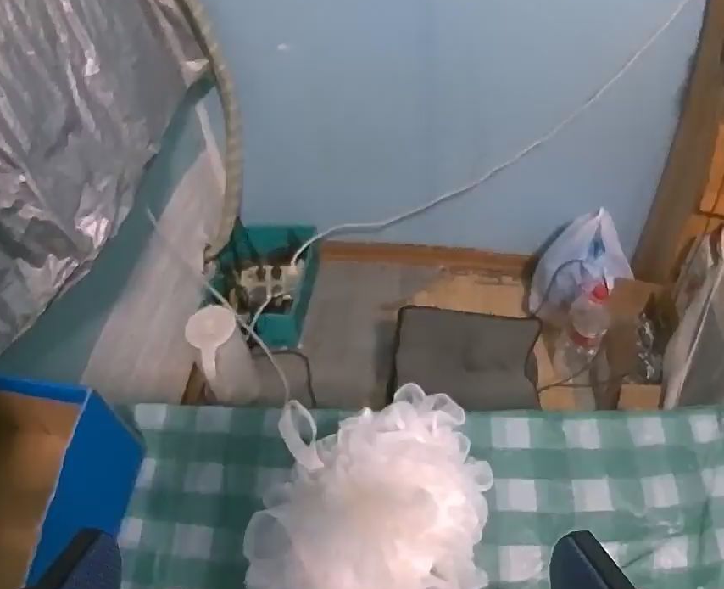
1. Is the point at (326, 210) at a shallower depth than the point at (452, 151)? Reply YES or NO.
NO
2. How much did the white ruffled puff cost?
I can't tell its price from what I see.
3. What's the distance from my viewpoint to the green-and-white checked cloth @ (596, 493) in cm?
39.4
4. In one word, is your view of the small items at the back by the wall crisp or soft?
Soft
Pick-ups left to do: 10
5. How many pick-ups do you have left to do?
10 pick-ups
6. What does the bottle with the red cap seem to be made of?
It seems to be made of clear plastic.
